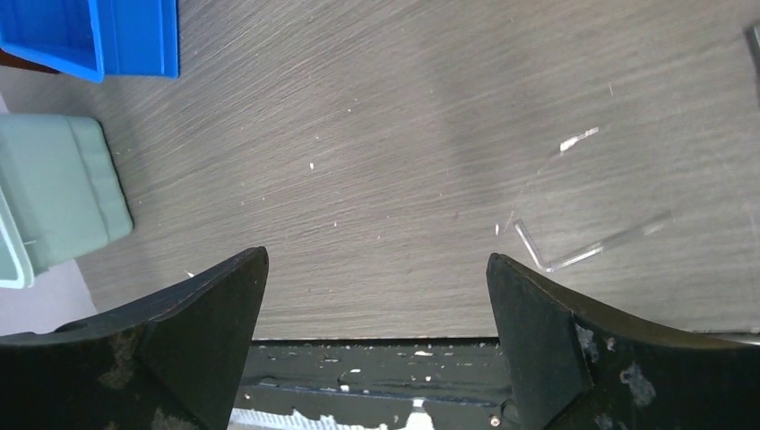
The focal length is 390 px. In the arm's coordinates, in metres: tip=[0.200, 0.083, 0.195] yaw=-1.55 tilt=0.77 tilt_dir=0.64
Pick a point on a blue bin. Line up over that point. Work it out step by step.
Blue bin: at (112, 42)
Spot straight below the gripper: (492, 181)
Offset right in the picture ~ -0.345 m
Offset up in the picture ~ 0.113 m
Picture right, in the arm's axes = (cos(yaw), sin(yaw)) = (cos(-1.55), sin(-1.55)) = (0.021, -1.000)
Picture up, in the arm's axes = (-sin(yaw), cos(yaw)) = (1.000, 0.021)
Move = offset right * picture right + offset up * picture up = -0.345 * (0.021, -1.000) + 0.113 * (1.000, 0.021) = (0.106, 0.347) m
Goal = tip + move = (0.200, 0.083) + (0.106, 0.347) = (0.306, 0.430) m
Length of the move = sqrt(0.106**2 + 0.347**2) = 0.363 m
Already lined up (within 0.02 m)? 0.363 >= 0.02, so no
